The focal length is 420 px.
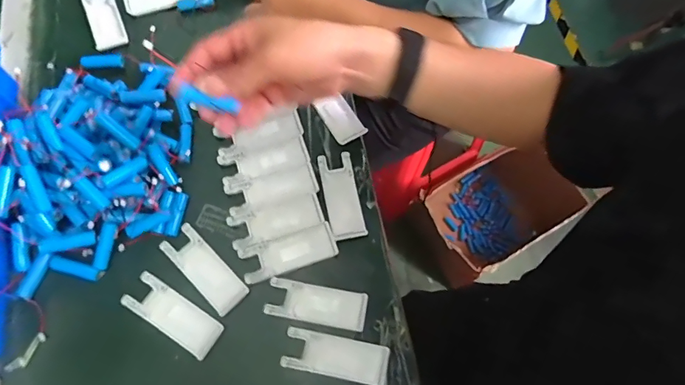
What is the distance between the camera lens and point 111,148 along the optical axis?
445 mm

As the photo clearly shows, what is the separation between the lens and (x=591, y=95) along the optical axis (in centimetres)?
35.4

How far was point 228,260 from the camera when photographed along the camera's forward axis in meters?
0.47

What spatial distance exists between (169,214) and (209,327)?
132mm

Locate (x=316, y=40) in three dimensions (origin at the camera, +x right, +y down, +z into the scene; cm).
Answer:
(-2.1, -12.3, 34.1)

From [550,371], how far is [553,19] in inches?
60.50

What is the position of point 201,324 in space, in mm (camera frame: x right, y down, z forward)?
(-148, 139, 445)

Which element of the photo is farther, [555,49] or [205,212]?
[555,49]

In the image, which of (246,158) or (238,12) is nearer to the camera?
(246,158)

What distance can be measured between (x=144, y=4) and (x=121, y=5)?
3.1cm

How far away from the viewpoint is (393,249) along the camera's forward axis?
130.1cm

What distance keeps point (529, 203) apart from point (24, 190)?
1259 mm

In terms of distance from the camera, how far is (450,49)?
39.4 cm

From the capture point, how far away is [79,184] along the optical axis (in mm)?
431

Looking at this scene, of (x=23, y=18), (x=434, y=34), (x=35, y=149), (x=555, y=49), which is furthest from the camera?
(x=555, y=49)

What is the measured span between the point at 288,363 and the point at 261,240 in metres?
0.13

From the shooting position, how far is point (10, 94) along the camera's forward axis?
1.616 feet

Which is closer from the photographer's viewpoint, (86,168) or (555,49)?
(86,168)

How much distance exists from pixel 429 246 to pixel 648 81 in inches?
38.90

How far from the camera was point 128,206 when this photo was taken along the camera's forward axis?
468mm

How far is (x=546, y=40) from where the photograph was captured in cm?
159.0

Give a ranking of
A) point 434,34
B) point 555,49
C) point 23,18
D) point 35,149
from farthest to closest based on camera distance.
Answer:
point 555,49 → point 23,18 → point 434,34 → point 35,149

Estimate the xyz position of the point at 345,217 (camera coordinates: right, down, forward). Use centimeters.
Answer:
(0.4, 2.9, 48.8)
